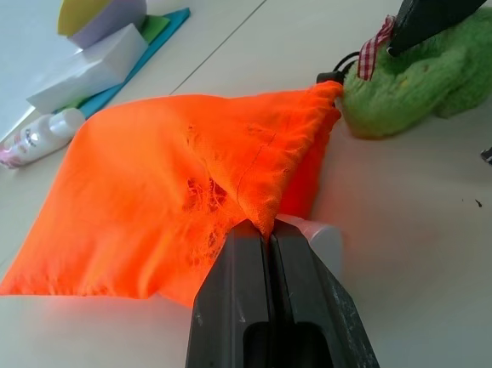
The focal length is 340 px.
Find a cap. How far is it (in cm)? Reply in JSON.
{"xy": [65, 122], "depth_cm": 35.8}
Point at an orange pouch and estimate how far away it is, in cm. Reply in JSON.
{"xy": [160, 174], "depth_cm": 15.9}
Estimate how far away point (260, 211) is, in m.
0.089
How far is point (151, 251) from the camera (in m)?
0.149
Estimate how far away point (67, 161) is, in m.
0.226
